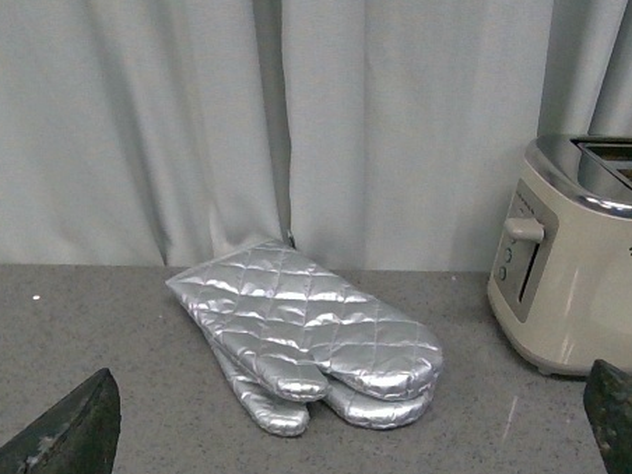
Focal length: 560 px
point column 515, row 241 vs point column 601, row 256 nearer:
point column 601, row 256
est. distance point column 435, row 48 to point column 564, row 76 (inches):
5.5
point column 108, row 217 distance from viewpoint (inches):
25.3
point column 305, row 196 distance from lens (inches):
24.7
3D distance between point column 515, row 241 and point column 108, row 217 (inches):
17.5
